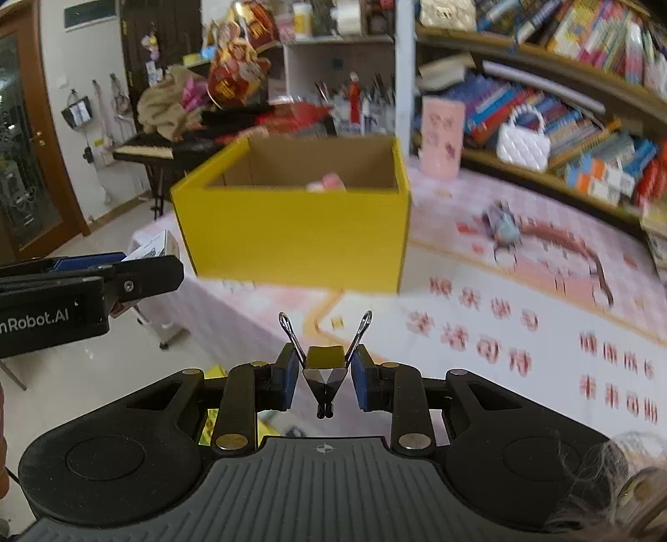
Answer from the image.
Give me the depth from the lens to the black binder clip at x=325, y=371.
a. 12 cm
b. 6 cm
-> a
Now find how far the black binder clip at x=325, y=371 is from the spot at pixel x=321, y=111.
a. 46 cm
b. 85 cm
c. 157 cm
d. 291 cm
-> b
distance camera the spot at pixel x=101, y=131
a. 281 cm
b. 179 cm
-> b
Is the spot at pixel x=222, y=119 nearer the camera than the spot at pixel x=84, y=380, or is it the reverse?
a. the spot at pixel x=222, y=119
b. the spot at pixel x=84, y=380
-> a
